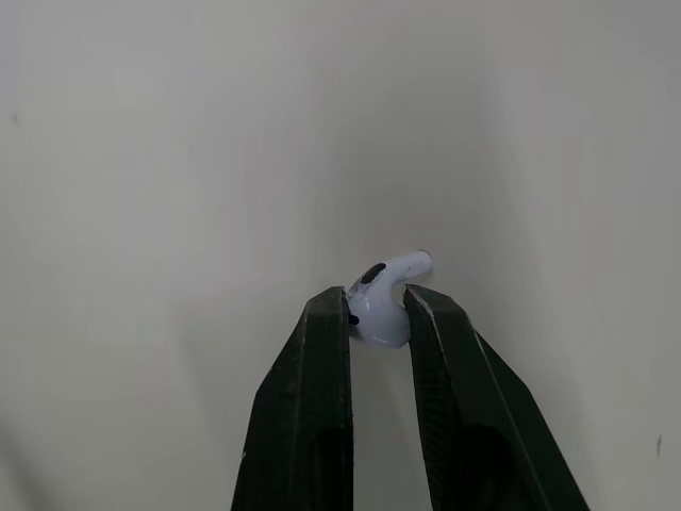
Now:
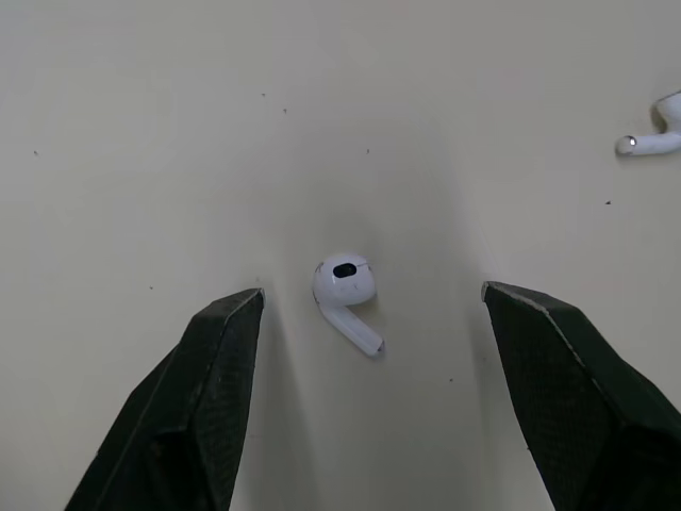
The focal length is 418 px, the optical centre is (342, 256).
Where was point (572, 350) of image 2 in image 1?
on the gripper
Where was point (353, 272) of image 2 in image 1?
moved
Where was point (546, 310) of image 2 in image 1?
on the gripper
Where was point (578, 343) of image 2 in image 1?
on the gripper
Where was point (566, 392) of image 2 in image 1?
on the gripper
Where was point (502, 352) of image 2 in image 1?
on the gripper
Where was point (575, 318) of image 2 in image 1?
on the gripper
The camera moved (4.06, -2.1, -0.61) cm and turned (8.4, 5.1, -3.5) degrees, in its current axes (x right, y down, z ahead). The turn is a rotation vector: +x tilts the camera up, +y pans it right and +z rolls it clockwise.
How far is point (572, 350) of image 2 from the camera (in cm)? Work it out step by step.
Match in image 1: it moves with the camera, so can't triangulate
Estimated depth ≈ 6.6 cm
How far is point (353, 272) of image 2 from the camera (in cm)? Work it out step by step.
Match in image 1: it moved, so can't triangulate
Estimated depth ≈ 11.0 cm
